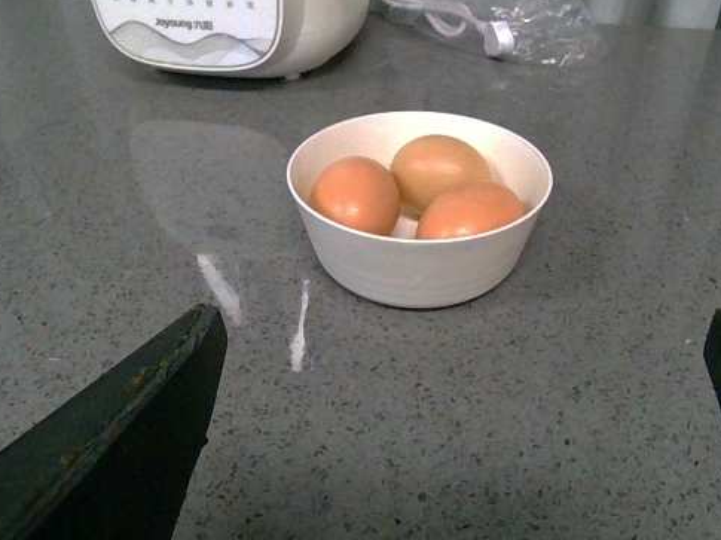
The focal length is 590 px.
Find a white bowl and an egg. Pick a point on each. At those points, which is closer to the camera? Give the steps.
White bowl: at (421, 250), depth ~ 22.0 cm
Egg: at (357, 194), depth ~ 26.0 cm
Depths: 22.0 < 26.0
Closer: white bowl
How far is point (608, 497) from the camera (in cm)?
18.0
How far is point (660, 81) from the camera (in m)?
0.512
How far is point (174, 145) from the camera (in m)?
0.387
